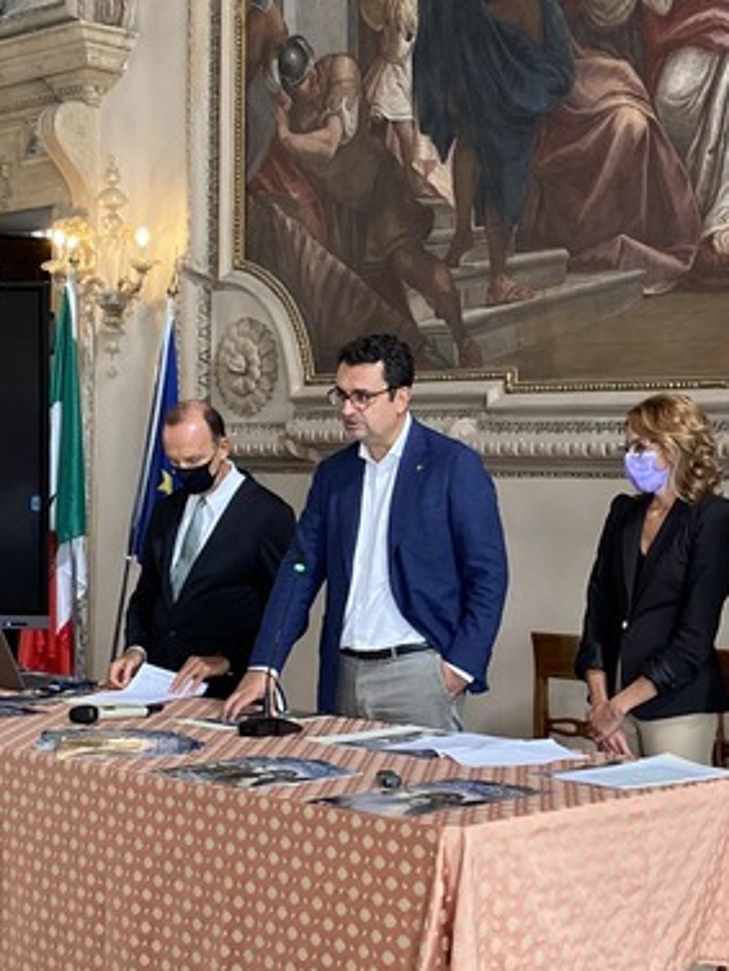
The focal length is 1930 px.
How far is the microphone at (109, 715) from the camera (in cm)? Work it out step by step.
Edge pixels: (67, 712), (162, 712)
Real size across the view ≈ 26.0 cm
Size in pixels = 162 - 67 = 95 px
Distance from the camera = focal length · real size / size in pixels = 1930 · 26.0 / 95 = 528.2 cm
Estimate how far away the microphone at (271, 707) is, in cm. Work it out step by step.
Edge pixels: (234, 724), (301, 724)
Real size across the view ≈ 17.1 cm
Size in pixels = 301 - 234 = 67 px
Distance from the camera = focal length · real size / size in pixels = 1930 · 17.1 / 67 = 492.6 cm
